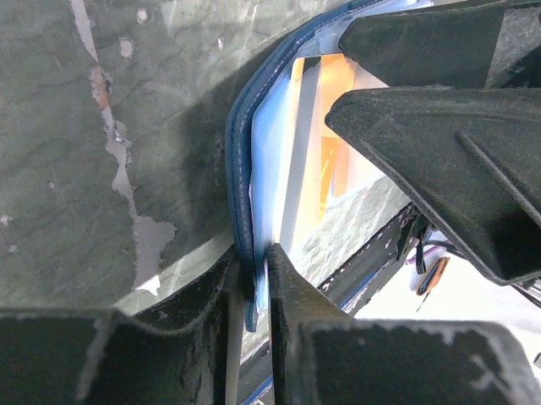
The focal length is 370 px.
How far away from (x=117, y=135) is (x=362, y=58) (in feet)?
0.319

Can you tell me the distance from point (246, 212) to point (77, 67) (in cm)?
6.3

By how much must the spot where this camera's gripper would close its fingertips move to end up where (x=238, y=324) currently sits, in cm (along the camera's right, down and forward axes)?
(-0.5, 2.1, -3.2)

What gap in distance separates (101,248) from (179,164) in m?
0.036

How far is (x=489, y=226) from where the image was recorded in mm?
120

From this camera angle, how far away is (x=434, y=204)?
0.116 metres

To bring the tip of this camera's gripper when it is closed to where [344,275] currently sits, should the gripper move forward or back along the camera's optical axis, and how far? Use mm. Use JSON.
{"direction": "forward", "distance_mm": 165}

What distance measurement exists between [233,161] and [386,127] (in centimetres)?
4.8

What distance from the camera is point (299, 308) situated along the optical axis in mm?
81

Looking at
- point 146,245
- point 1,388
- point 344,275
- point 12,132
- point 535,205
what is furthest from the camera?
point 344,275

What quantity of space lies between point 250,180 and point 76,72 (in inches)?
2.20

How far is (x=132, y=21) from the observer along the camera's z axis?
0.296ft

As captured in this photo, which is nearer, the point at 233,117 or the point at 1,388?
the point at 1,388

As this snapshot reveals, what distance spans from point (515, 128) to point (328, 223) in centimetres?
15.0

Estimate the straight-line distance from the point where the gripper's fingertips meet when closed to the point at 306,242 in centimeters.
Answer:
8.2

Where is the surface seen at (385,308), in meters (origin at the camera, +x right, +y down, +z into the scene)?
(0.171, 0.158, 0.539)

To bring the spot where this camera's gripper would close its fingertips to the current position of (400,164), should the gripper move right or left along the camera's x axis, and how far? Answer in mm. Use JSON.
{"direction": "right", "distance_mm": 45}

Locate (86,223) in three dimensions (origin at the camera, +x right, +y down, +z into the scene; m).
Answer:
(-0.054, 0.006, 0.107)

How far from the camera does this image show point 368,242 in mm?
331

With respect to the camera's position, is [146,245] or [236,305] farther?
[146,245]

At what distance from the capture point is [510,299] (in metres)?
0.919

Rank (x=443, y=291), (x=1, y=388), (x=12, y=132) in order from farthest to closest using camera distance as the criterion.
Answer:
(x=443, y=291) > (x=12, y=132) > (x=1, y=388)

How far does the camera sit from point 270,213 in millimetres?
134

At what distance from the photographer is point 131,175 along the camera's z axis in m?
0.111

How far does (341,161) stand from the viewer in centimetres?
19.0

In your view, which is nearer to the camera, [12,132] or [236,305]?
[12,132]

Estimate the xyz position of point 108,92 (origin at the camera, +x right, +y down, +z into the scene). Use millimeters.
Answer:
(-42, -28, 94)
